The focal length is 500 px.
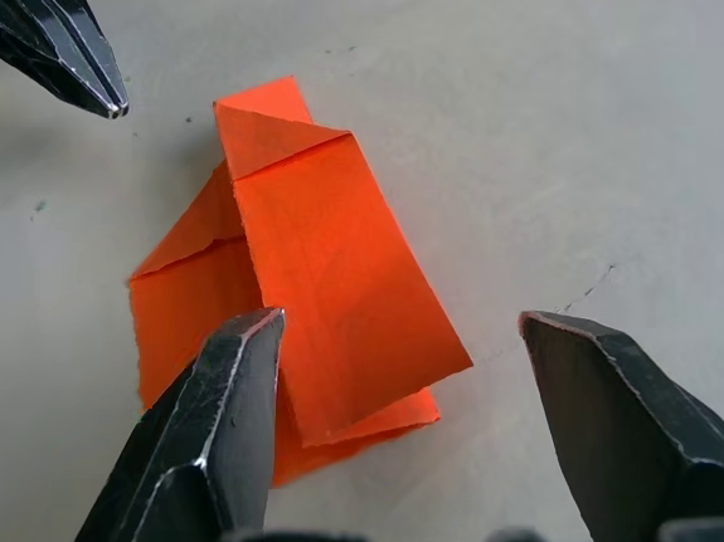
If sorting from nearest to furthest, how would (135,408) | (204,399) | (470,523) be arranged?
(204,399), (470,523), (135,408)

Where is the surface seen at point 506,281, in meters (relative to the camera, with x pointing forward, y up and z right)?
(0.139, -0.003, 0.041)

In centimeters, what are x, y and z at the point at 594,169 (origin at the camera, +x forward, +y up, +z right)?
(15.5, 3.3, 7.5)

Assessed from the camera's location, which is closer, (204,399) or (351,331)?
(204,399)

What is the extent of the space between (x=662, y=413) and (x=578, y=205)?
9.9 cm

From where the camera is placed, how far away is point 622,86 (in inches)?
6.74

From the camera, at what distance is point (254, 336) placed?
0.275ft

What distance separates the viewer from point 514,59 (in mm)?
186

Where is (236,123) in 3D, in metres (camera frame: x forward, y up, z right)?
(0.144, 0.043, -0.037)

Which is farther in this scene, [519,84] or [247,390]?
[519,84]

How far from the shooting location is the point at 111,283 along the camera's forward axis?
16.0cm

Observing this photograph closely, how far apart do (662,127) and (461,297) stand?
93 millimetres

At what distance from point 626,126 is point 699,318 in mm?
71

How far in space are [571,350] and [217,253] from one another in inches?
4.50

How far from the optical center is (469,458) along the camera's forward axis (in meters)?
0.115

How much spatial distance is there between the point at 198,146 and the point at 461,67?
106 millimetres

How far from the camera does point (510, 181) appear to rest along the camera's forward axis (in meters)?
0.157

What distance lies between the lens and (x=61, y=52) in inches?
5.81

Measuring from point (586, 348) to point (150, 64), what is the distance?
0.218 metres

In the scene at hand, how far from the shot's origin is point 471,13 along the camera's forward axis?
20.3 cm

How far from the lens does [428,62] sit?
192 mm

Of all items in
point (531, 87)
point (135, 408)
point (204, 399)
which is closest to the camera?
point (204, 399)

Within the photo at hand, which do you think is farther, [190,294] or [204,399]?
[190,294]
